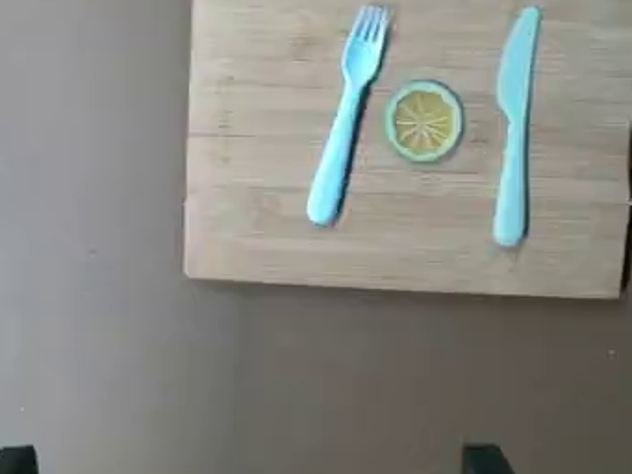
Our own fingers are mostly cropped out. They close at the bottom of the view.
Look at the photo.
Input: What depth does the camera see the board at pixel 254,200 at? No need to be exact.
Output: 21 in
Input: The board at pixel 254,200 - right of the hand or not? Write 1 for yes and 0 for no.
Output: 0
